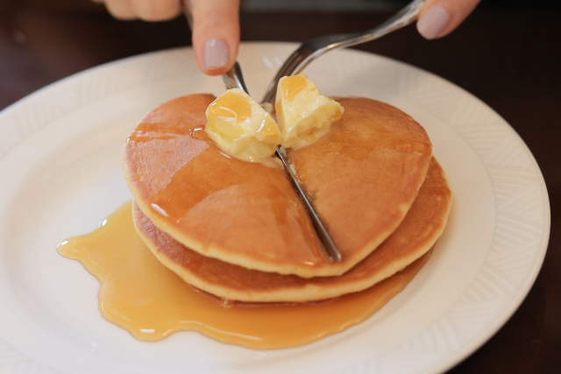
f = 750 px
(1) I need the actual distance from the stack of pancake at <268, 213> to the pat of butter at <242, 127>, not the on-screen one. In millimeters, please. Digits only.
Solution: 37
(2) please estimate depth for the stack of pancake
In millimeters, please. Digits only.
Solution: 271
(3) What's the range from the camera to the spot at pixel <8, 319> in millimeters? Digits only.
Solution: 271
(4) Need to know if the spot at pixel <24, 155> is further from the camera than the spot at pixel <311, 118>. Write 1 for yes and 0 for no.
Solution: 1
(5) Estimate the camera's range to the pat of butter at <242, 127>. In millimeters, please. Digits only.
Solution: 286
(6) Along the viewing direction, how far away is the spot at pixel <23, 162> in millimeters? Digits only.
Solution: 336
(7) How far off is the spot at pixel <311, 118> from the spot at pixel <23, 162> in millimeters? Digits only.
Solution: 135
